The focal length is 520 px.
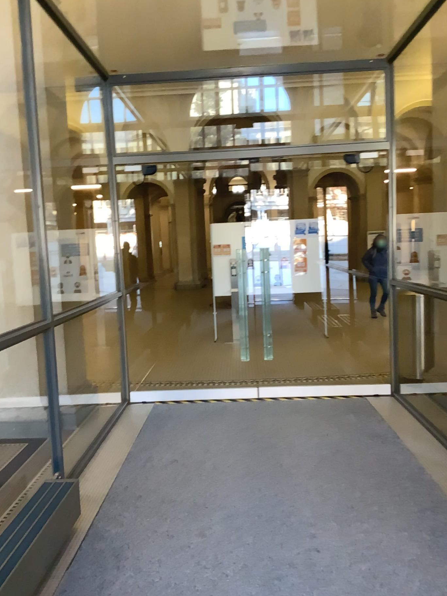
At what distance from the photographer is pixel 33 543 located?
7.68 ft

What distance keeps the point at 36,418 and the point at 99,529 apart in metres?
1.98

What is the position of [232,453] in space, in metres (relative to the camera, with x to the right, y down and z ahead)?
(0.06, 1.16, 3.92)

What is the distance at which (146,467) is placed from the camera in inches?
147

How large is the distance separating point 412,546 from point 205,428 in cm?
214

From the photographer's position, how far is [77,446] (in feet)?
13.2

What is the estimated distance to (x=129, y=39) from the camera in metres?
3.97

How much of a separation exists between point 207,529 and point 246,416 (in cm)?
183

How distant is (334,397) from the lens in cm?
494

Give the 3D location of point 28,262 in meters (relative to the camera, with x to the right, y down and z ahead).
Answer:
(-1.71, -0.31, 4.55)

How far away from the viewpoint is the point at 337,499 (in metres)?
3.15

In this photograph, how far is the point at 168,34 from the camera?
3.98m

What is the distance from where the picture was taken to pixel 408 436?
4040mm

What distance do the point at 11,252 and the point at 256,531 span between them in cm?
308

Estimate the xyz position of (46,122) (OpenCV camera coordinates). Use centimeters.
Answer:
(-152, -150, 440)

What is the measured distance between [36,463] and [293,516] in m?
1.91

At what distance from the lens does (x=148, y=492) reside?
3.37 metres

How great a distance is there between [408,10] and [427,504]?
339 centimetres
